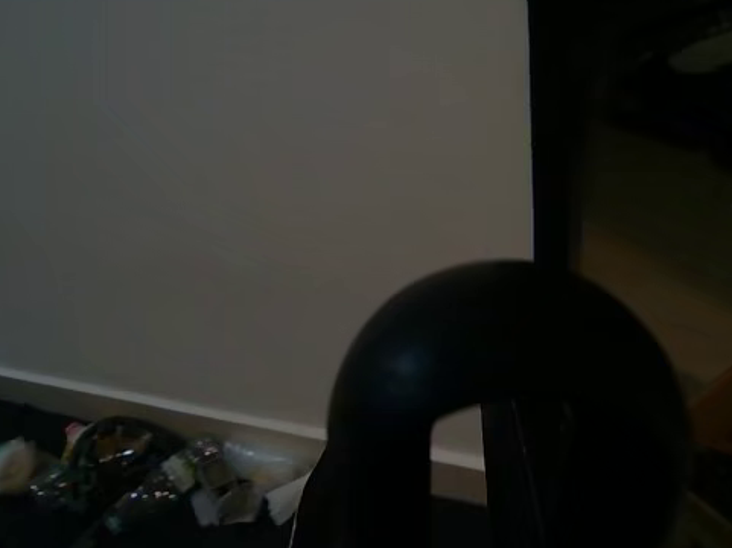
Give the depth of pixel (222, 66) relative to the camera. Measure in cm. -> Roughly 53.5 cm
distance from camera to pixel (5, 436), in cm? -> Roughly 101.9 cm
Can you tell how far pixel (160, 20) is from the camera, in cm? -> Roughly 52.7 cm
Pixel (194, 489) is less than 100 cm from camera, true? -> Yes
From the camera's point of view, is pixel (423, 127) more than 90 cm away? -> No
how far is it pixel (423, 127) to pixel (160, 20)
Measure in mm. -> Roughly 242 mm
